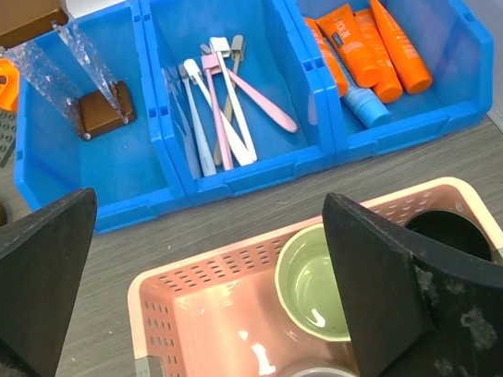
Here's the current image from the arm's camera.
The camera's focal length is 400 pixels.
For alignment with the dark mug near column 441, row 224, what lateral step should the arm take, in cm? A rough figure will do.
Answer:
19 cm right
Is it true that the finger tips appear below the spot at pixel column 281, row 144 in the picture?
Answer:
yes
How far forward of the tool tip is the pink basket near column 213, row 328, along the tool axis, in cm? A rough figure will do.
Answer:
3 cm
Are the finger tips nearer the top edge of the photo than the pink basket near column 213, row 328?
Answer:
yes
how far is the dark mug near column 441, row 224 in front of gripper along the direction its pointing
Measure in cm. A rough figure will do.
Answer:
8 cm
